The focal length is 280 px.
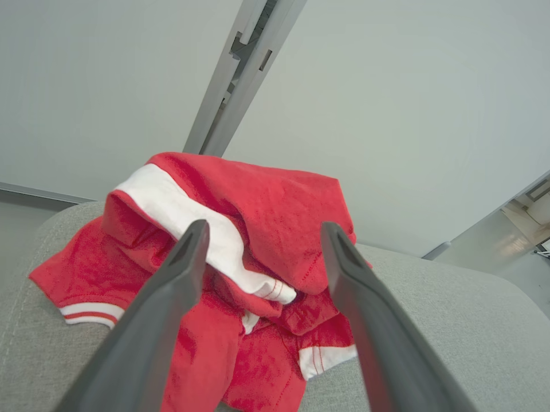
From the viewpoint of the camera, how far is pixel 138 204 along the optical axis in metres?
0.15

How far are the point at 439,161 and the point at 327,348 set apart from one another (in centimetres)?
66.9

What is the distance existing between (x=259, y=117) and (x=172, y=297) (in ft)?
1.62

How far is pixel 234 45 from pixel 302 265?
1.303 feet

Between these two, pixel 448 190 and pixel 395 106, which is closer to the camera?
pixel 395 106

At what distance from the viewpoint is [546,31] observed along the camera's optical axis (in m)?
0.53

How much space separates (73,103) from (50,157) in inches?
4.97

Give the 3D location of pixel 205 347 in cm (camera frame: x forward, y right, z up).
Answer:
(15.0, -3.8, -7.7)

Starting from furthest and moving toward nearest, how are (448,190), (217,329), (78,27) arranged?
(448,190) → (78,27) → (217,329)

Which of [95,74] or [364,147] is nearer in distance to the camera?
[95,74]

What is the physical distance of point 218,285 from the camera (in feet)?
0.56

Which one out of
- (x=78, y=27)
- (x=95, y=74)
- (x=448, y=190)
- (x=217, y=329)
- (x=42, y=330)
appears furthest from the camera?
(x=448, y=190)

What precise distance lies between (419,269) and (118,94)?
57.3 cm

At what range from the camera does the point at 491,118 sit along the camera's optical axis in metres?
0.66

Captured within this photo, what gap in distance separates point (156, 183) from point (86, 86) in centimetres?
37.9

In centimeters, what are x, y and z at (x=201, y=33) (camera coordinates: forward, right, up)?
(41.2, -11.0, 26.1)

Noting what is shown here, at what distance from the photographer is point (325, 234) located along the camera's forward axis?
105mm

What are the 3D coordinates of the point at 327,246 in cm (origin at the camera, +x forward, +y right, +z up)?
(10.1, 1.9, -1.4)

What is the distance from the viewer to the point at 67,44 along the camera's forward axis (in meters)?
0.37

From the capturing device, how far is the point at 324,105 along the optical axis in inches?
21.34

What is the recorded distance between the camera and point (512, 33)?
0.52 m

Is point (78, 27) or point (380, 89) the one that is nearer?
point (78, 27)

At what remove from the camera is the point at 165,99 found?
46.6cm
